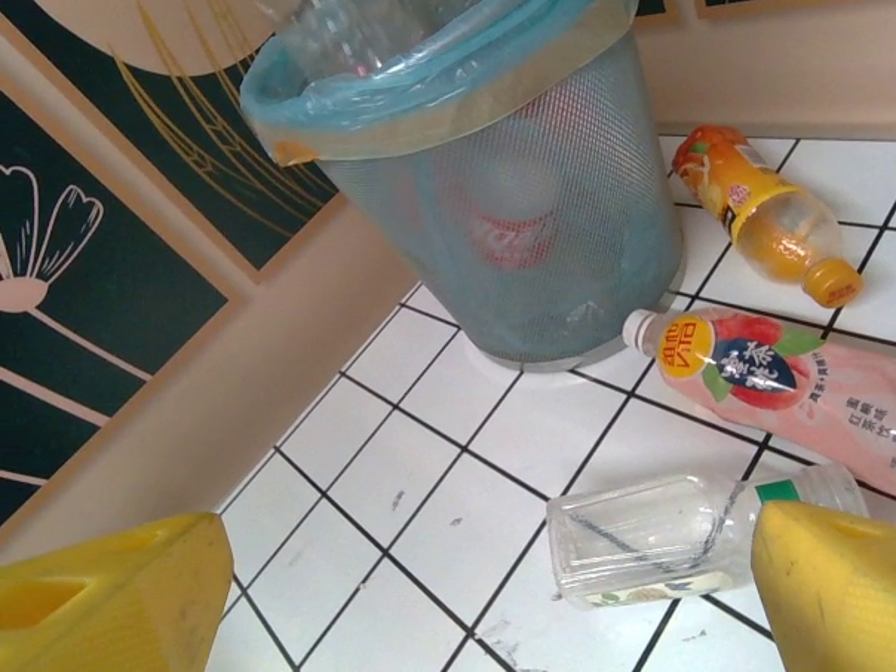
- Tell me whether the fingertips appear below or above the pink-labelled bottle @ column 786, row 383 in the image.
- Below.
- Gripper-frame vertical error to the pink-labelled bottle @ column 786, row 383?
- Down 10.6 centimetres.
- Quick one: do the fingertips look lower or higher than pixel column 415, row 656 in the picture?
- Higher.
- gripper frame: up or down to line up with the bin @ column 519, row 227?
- Down.
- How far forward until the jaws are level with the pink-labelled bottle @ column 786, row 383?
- 21.2 centimetres.
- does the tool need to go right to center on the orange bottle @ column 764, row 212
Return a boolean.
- True
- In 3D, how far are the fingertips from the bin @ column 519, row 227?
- 28.9 centimetres.
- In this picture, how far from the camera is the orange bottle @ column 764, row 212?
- 42.1 centimetres.
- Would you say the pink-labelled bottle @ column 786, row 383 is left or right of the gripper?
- Right.
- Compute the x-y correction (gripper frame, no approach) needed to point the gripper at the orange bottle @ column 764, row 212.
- Right 20.7 centimetres / down 4.5 centimetres.
